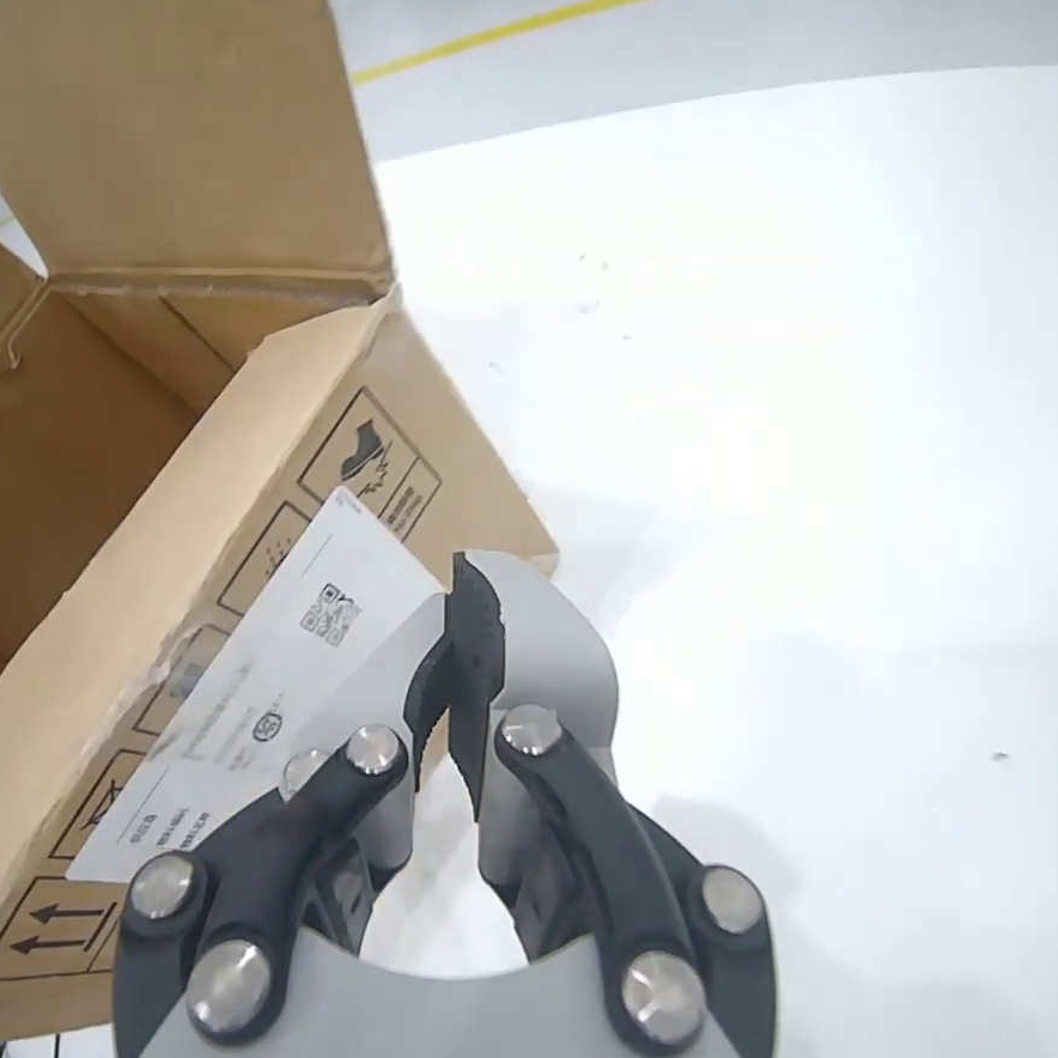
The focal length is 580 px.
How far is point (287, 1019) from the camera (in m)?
0.055
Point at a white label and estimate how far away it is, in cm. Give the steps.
Position in the image: (351, 582)
Endpoints: (104, 881), (391, 534)
Apparent size = sqrt((391 - 104)^2 + (881 - 534)^2) = 450 px
Real size: about 12.9 cm
Depth = focal length * real size / apparent size = 580 * 12.9 / 450 = 16.6 cm
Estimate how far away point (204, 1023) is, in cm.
5.2
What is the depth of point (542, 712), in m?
0.087
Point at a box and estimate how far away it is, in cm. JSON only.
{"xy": [26, 494], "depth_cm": 35.7}
